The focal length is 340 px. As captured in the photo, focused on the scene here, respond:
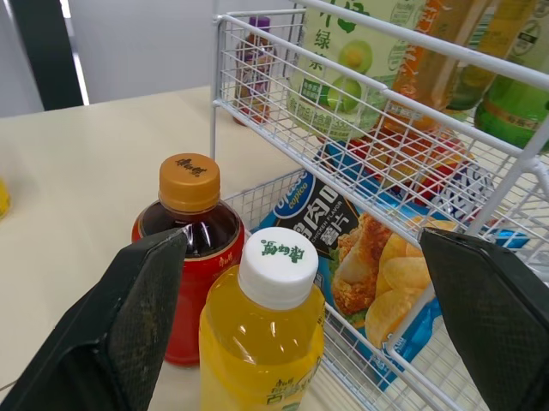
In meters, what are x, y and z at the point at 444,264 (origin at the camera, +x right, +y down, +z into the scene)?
(0.043, 0.015, 0.087)

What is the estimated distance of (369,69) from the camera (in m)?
0.183

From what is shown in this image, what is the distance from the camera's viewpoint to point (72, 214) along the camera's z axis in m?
0.340

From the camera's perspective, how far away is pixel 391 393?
0.235 m

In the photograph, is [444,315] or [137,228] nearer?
[444,315]

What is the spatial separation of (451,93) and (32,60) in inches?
26.60

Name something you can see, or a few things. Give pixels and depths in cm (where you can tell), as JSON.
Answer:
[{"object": "dark red bottle", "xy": [190, 232]}, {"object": "yellow bottle", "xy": [267, 325], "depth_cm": 13.3}]

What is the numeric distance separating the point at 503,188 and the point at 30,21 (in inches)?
28.30

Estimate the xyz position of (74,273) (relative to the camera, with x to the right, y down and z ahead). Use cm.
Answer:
(-17.4, 5.9, 28.7)

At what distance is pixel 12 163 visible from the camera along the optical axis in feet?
1.264

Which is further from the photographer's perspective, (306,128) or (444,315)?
(306,128)

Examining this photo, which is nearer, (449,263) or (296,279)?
(449,263)

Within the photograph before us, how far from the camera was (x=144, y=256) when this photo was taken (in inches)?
2.85

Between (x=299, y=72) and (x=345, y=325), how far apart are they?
0.181m

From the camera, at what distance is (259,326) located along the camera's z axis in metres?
0.133

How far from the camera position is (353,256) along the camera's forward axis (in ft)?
0.812

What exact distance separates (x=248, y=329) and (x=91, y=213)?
28.0 centimetres

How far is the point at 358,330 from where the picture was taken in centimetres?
25.6
